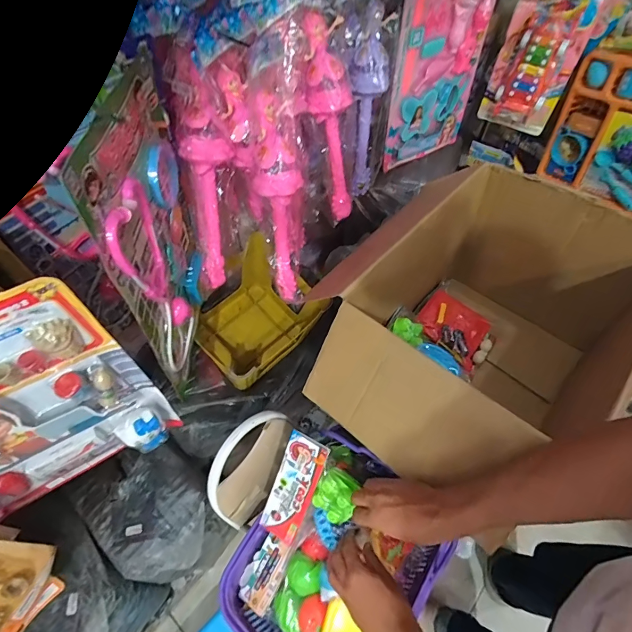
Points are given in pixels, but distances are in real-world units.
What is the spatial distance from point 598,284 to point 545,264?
9.9 centimetres

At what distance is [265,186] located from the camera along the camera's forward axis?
567 millimetres

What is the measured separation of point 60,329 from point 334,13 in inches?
23.74

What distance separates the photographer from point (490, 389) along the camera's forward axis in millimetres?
843

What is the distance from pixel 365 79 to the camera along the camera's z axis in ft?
2.320

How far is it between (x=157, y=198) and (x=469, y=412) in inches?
19.55

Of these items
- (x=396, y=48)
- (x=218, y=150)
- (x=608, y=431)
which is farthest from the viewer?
(x=396, y=48)

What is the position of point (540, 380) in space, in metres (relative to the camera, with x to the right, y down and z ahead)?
(0.483, 0.139, 0.821)

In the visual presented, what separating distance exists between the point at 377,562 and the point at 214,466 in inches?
12.02

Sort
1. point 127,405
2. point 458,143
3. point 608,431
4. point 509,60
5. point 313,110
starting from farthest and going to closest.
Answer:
1. point 458,143
2. point 509,60
3. point 313,110
4. point 127,405
5. point 608,431

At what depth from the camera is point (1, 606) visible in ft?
1.589

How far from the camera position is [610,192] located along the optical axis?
0.886m

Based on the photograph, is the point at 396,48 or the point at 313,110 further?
the point at 396,48

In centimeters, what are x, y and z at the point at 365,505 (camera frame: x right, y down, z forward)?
(6.6, 25.4, 51.4)

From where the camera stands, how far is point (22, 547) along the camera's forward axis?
1.612 ft

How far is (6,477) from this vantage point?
498 millimetres

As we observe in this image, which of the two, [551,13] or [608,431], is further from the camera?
[551,13]

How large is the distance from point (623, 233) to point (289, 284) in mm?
587

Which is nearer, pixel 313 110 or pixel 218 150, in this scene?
pixel 218 150

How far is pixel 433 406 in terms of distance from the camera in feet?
1.627

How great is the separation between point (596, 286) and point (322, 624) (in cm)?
77.3

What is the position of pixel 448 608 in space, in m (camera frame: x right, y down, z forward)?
(0.364, 0.807, 1.054)

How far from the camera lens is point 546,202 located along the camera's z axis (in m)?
0.705
